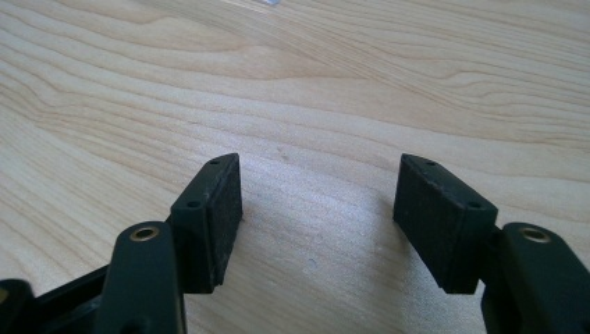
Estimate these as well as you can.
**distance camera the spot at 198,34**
~156mm.

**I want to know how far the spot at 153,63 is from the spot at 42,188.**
~72mm.

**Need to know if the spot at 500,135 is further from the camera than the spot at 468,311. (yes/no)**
Yes.

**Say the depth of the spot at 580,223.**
~108mm.

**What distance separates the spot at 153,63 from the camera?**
~146mm.

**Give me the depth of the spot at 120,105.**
~133mm.

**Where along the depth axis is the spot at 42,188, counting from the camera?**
~114mm.

